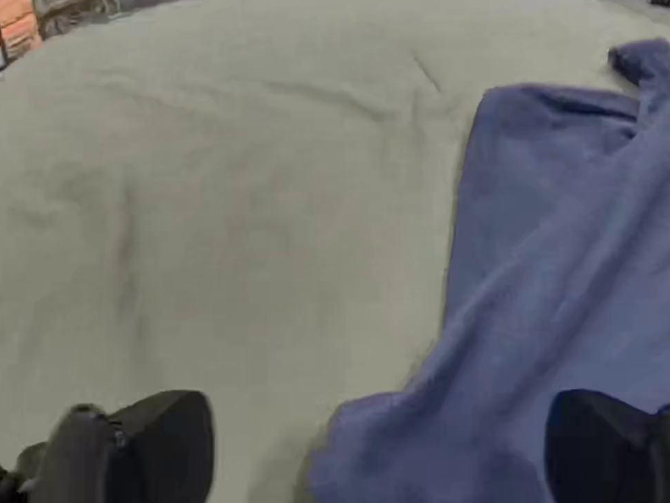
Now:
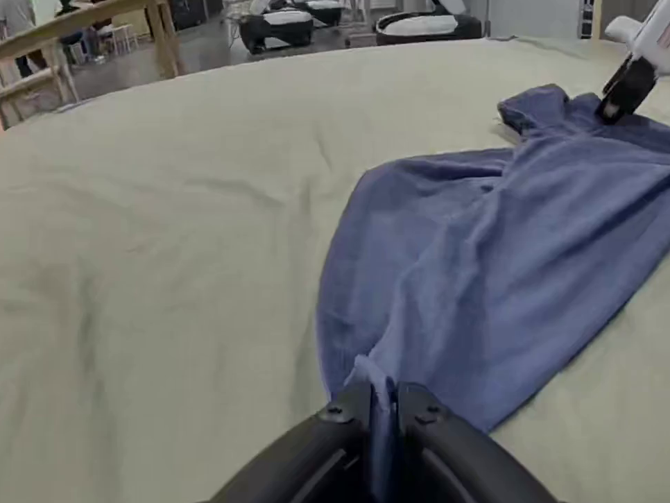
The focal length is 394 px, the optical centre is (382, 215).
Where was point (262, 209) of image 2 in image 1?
[363, 118]
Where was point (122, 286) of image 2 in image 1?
[183, 196]
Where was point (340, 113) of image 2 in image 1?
[434, 34]
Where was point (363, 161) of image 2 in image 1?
[477, 81]
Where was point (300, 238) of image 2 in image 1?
[418, 155]
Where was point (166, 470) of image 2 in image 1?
[252, 459]
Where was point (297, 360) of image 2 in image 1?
[439, 307]
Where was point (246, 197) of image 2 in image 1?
[341, 104]
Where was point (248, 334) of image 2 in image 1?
[366, 266]
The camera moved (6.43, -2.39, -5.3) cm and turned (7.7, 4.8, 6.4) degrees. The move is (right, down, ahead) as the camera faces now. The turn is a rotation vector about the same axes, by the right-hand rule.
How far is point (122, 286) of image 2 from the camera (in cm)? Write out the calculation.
Same point in image 1: (183, 196)
Lens distortion: too large to triangulate
Estimated depth ≈ 26.3 cm
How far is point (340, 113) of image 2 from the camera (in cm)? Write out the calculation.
Same point in image 1: (434, 34)
Lens distortion: too large to triangulate
Estimated depth ≈ 55.4 cm
